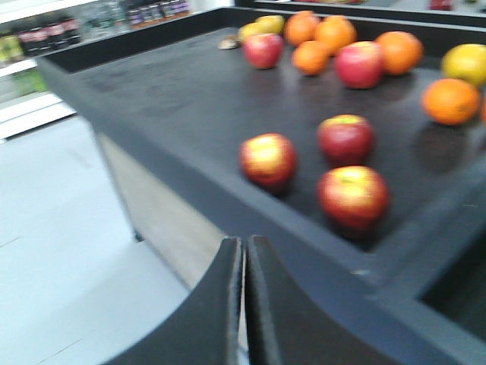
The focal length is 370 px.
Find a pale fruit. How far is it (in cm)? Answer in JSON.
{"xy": [465, 61], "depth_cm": 69.1}
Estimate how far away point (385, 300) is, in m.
0.292
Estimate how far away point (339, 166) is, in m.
0.537
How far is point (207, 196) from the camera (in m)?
0.504
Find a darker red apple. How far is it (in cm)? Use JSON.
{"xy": [262, 49], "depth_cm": 95.6}
